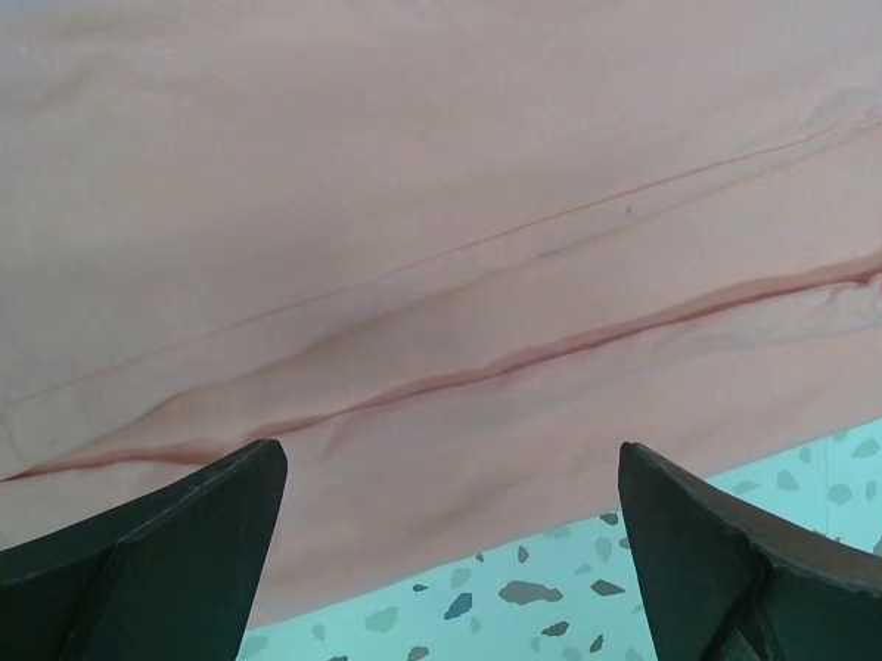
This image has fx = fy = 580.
[request] Distance of the pink cloth at (457,250) from the gripper fingertips, in m? Leave out the unit.
[reply] 0.101
